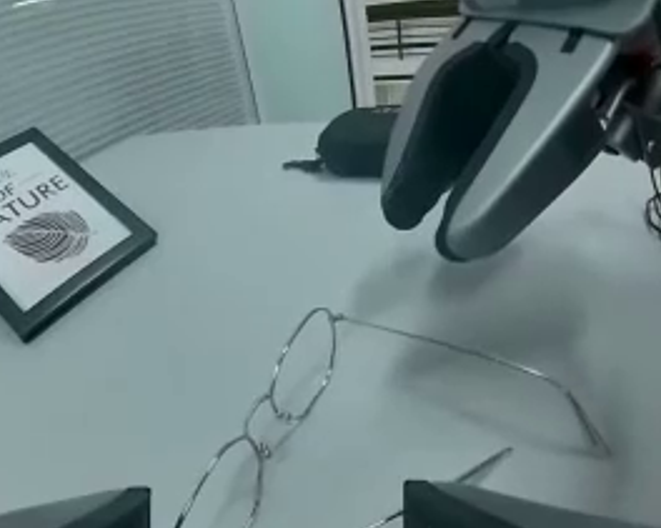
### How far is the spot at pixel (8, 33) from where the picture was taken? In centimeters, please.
53.6 centimeters

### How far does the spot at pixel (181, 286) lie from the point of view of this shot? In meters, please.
0.274 meters

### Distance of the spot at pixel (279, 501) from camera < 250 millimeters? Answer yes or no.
yes

